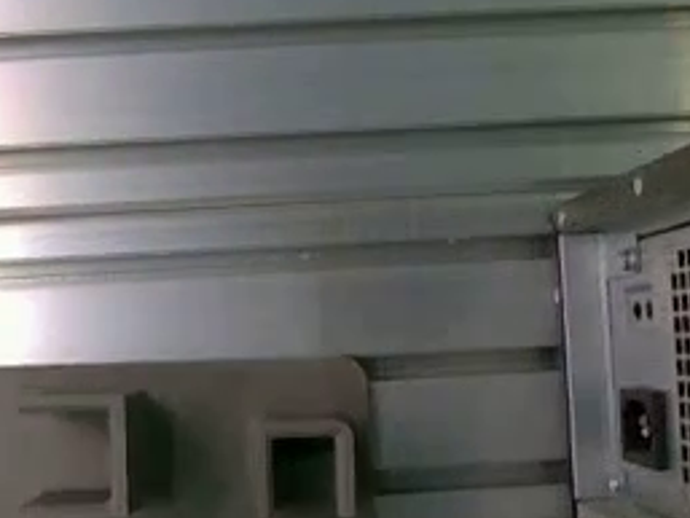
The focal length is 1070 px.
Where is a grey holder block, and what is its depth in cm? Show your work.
Position in the image: (304, 457)
Endpoints: (253, 468), (355, 468)
Span in the image = 355 - 253 = 102 px
Physical span ~ 3.1 cm
Distance = focal length * physical span / span in the image = 1070 * 3.1 / 102 = 32.5 cm
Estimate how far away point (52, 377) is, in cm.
36.2
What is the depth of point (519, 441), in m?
0.371
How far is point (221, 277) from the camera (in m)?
0.370
